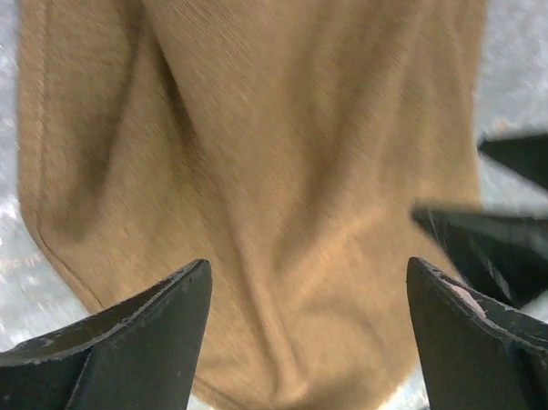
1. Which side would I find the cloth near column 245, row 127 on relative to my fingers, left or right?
With the gripper as reference, the cloth near column 245, row 127 sits to the left.
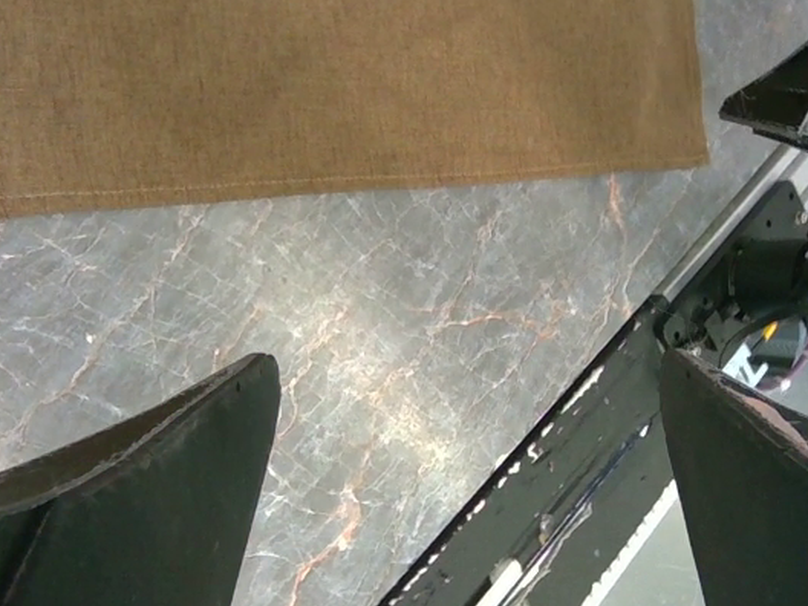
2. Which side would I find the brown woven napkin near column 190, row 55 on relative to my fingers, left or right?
With the gripper as reference, the brown woven napkin near column 190, row 55 sits to the left.
